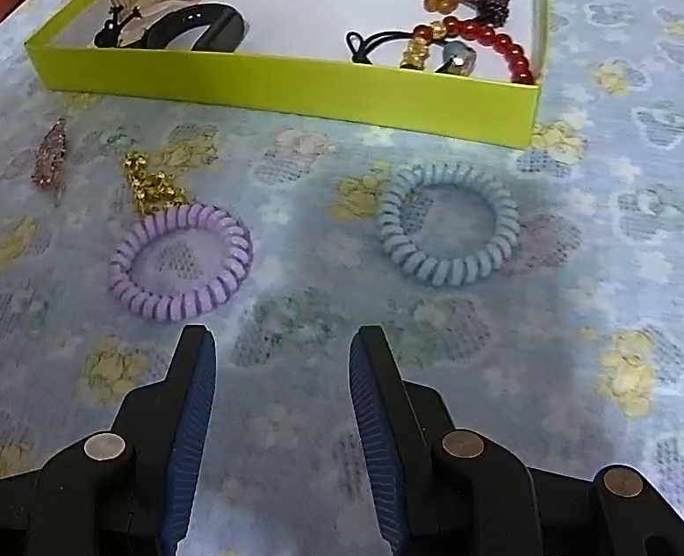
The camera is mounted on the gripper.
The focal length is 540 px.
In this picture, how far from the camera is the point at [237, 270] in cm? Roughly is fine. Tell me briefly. I'd estimate 19 cm.
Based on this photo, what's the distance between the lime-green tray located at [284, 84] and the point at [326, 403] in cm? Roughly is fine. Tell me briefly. Just about 14 cm.
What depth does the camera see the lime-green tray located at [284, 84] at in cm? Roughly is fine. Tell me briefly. Roughly 22 cm.
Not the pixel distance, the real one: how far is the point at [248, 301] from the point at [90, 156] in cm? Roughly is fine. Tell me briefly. About 12 cm.
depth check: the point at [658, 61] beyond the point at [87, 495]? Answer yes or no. yes
